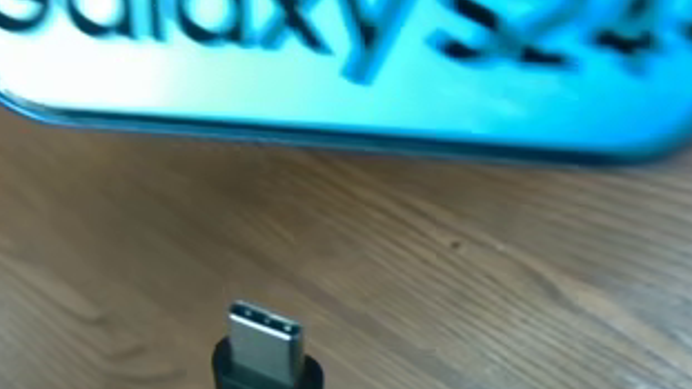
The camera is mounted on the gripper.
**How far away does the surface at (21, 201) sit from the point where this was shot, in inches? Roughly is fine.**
The camera is 21 inches from the surface at (21, 201).

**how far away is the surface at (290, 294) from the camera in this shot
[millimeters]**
About 430 millimeters from the camera.

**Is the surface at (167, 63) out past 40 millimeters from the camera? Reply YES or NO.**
YES

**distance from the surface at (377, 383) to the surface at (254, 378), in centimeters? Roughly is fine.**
It's about 33 centimeters.

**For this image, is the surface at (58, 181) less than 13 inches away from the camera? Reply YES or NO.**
NO

